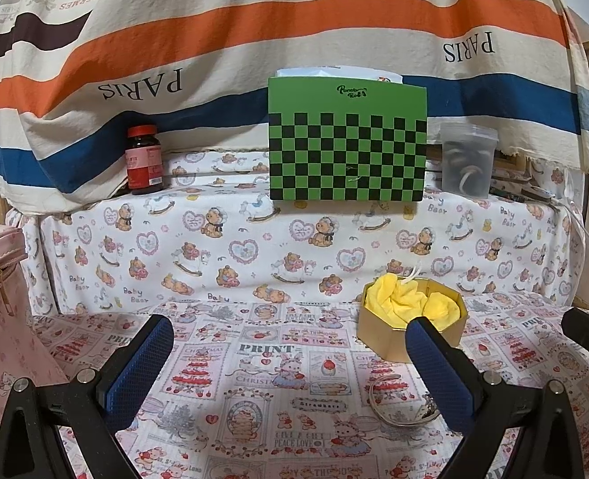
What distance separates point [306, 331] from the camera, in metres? 0.286 metres
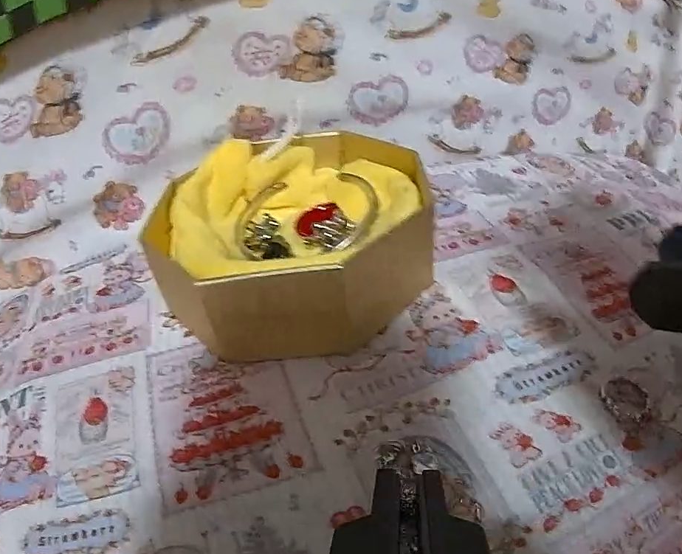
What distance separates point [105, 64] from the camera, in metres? 0.184 metres
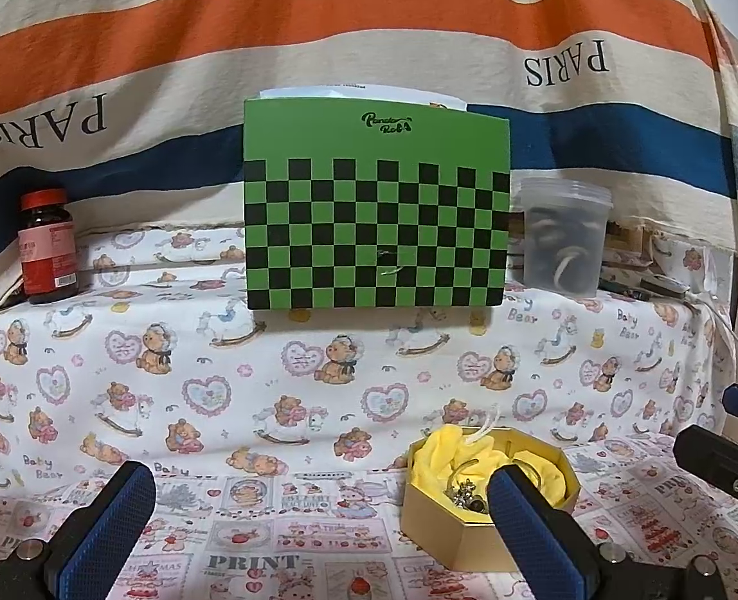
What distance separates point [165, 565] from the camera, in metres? 0.168 metres
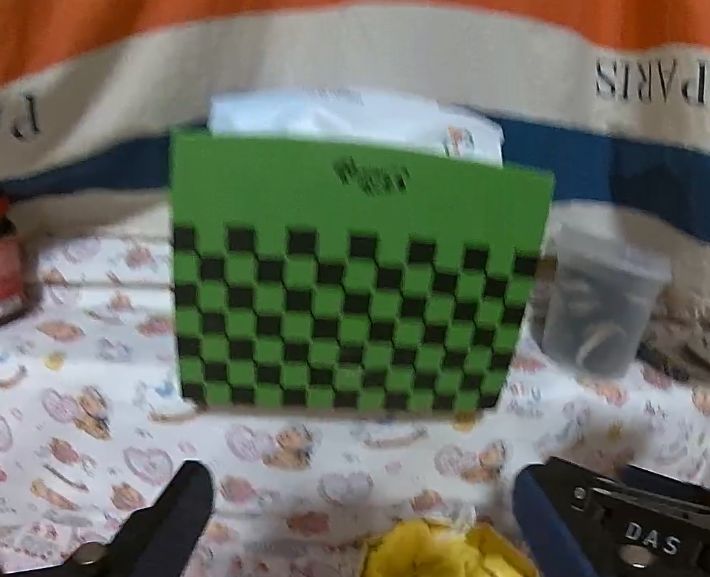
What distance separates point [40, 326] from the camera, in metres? 0.257 metres
